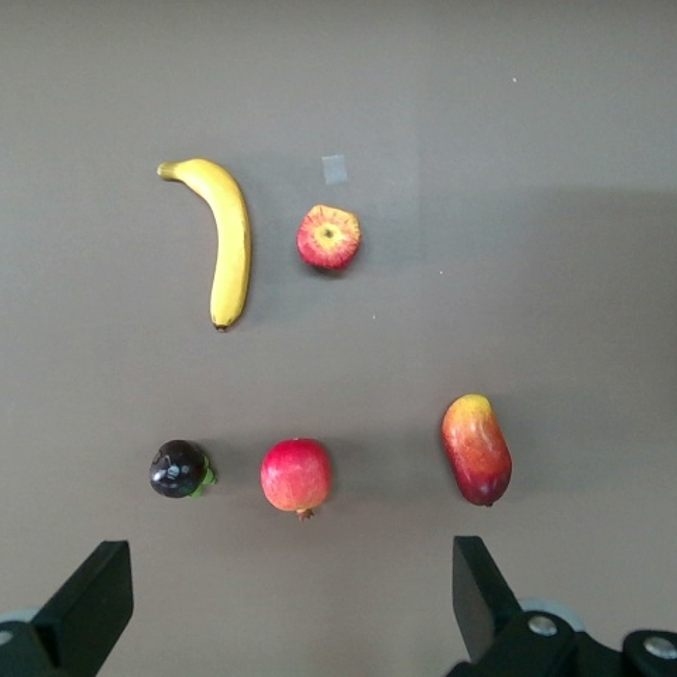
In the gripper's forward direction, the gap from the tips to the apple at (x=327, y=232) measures 0.395 meters.
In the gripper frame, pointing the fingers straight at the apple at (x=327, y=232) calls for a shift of 0.007 meters to the right and 0.140 meters up.
